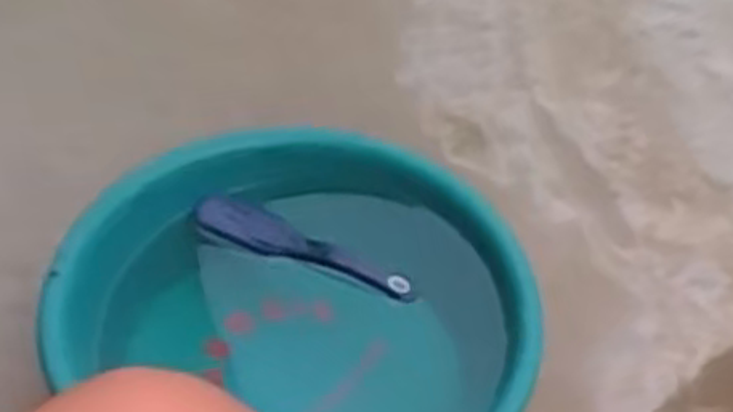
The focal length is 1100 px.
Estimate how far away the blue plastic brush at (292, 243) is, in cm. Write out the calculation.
Edge pixels: (194, 213), (412, 283)
Actual size across the view ≈ 18.2 cm
Size in the image = √((412 - 194)² + (283 - 213)²) = 229 px
Distance = focal length · actual size / size in the image = 1100 · 18.2 / 229 = 87.4 cm
